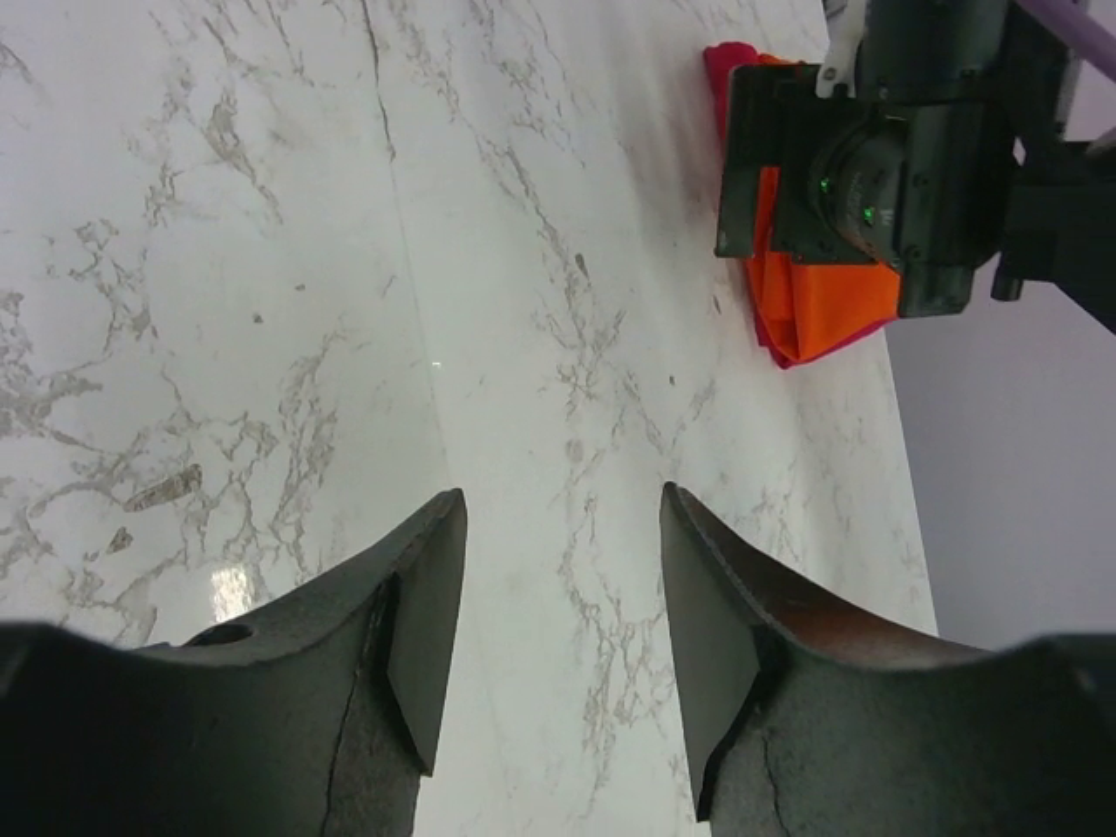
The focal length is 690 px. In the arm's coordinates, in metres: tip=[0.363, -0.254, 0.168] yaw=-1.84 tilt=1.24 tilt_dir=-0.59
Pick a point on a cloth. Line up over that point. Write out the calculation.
Cloth: pixel (815, 309)
Where the gripper would land: (297, 541)
Gap right in the picture ≈ 0.336 m
Gap up in the picture ≈ 0.173 m
Picture right, in the arm's axes = (cos(yaw), sin(yaw)) = (cos(-1.84), sin(-1.84)) = (-0.266, -0.964)
Picture up, in the arm's axes = (-sin(yaw), cos(yaw)) = (0.964, -0.266)
Move = gap right × picture right + gap up × picture up = 0.336 × (-0.266, -0.964) + 0.173 × (0.964, -0.266) = (0.077, -0.370) m
Goal = tip + move = (0.363, -0.254) + (0.077, -0.370) = (0.440, -0.624) m
Distance to move = √(0.077² + (-0.370)²) = 0.378 m
Lined up before the move (within 0.02 m)? 0.378 ≥ 0.02, so no
